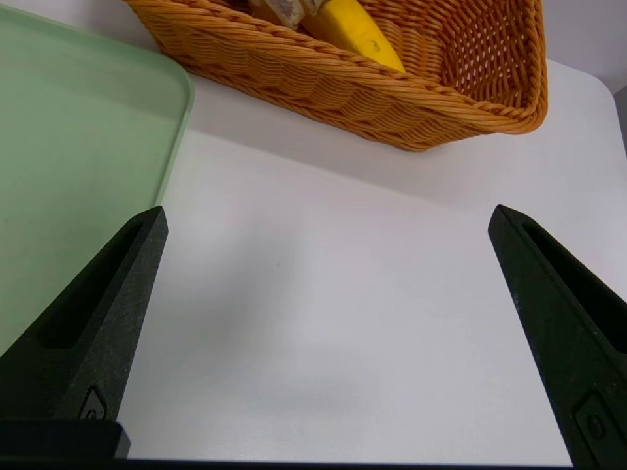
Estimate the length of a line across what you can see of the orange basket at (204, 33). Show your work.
Real size ≈ 23.7 cm
Edges: (200, 75), (546, 75)
Apparent size = 546 - 200 = 346 px
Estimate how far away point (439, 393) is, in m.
0.27
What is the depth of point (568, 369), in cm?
7.9
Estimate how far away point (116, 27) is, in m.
0.31
